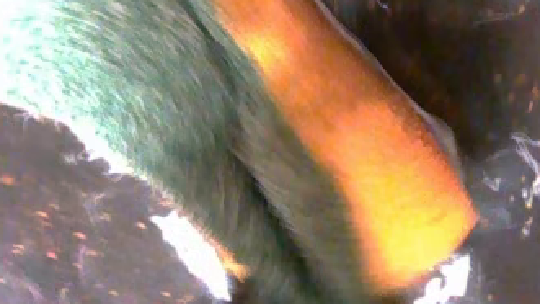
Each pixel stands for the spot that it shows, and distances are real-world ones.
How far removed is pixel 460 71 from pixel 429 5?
0.57 inches

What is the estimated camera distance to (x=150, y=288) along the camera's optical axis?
13.5cm

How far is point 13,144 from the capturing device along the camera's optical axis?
0.123m

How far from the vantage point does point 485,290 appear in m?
0.120

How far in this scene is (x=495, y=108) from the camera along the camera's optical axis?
10.2cm

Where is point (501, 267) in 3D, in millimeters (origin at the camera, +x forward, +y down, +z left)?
(118, 26, -52)

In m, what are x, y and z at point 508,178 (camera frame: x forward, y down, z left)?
(0.108, 0.006, -0.050)

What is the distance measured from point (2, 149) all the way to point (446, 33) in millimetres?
100

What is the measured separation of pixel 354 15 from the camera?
97mm

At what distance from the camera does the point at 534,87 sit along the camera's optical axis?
9.9 centimetres

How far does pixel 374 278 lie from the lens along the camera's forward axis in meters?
0.104

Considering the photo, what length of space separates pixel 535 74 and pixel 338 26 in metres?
0.040

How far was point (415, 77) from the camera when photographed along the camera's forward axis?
10.2 cm

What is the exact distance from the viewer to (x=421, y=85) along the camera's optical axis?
10.2 centimetres

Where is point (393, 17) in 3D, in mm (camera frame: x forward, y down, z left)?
(97, -25, -24)
